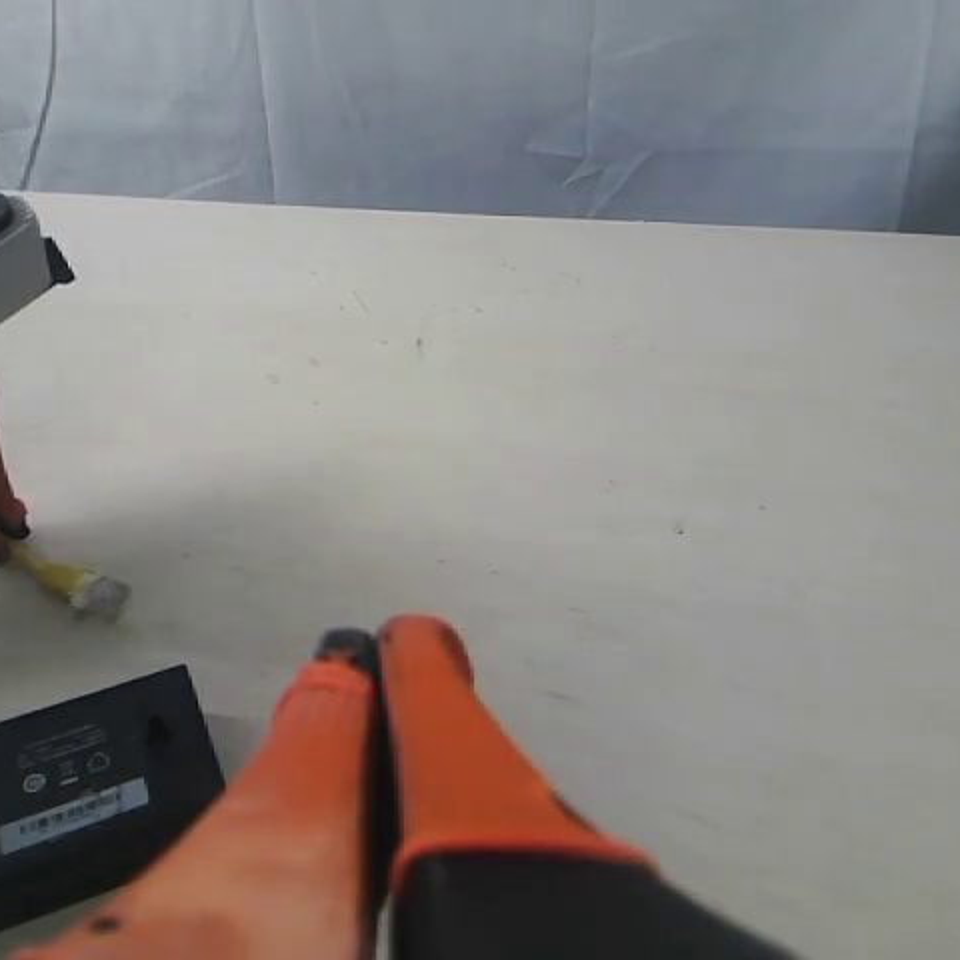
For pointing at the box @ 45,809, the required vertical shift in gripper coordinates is down.
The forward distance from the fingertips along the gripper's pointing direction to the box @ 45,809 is 12.5 cm.
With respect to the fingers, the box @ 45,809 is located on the left.
